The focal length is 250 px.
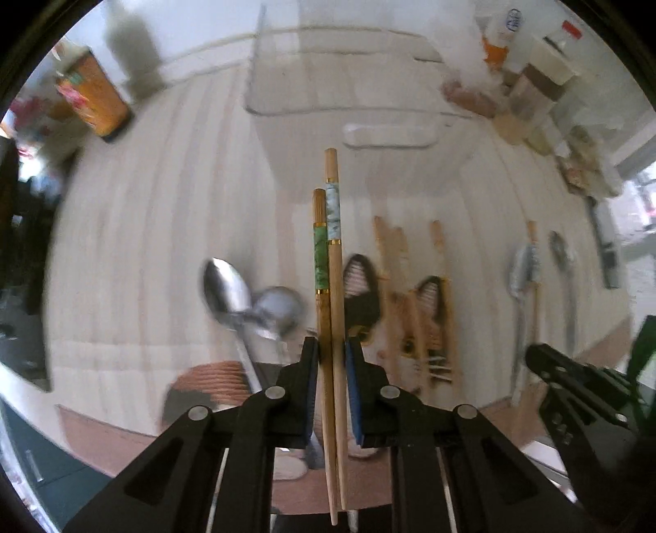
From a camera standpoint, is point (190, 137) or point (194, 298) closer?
point (194, 298)

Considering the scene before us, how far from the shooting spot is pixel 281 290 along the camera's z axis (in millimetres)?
210

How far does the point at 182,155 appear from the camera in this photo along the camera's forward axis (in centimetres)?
23.7

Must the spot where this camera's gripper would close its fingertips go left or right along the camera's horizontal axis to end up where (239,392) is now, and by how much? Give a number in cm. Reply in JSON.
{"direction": "left", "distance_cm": 7.8}

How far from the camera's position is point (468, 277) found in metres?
0.221

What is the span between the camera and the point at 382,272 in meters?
0.217

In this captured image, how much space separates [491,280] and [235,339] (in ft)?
0.828

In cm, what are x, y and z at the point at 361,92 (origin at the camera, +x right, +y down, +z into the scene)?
(4.1, -24.6, 27.0)

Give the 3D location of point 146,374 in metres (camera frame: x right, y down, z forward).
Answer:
(-0.181, 0.097, 0.186)

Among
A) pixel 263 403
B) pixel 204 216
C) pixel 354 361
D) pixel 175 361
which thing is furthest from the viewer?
pixel 204 216

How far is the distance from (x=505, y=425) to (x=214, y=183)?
40.9 centimetres

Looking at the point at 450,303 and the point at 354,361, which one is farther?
the point at 450,303

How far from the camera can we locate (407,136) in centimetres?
23.5

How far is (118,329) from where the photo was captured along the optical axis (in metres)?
0.192

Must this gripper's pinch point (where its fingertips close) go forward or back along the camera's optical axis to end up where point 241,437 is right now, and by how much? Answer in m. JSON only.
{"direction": "back", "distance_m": 0.074}

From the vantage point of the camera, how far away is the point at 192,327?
0.199 metres

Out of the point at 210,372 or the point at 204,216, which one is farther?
the point at 204,216

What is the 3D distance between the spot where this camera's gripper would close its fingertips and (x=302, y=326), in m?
0.078

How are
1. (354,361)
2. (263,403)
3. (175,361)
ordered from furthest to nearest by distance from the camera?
1. (175,361)
2. (354,361)
3. (263,403)

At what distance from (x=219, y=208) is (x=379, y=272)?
164 millimetres

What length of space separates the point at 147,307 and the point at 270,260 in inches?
5.41

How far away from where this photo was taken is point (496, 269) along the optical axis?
0.736 ft

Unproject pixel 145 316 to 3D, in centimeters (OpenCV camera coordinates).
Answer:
(-18.2, 4.0, 19.8)

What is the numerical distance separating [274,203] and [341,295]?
0.140 m

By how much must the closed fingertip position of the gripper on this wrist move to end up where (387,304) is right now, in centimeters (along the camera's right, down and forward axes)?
(4.9, -1.0, 8.1)

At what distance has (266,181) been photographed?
0.763ft

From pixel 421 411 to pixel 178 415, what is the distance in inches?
8.81
